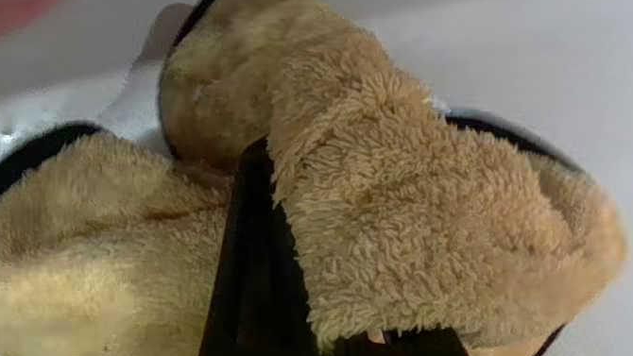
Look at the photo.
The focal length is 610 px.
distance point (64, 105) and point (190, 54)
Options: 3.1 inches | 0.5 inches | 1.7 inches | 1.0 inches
3.1 inches
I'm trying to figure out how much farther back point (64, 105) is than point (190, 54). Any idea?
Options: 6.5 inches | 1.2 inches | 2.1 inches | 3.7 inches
2.1 inches
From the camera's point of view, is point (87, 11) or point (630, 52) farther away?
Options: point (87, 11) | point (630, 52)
point (630, 52)
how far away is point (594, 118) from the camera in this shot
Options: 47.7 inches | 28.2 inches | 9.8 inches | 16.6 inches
9.8 inches
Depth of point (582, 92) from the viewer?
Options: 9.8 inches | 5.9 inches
9.8 inches
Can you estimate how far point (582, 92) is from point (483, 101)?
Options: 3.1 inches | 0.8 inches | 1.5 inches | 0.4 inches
1.5 inches
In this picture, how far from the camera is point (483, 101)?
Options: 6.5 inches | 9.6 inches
9.6 inches
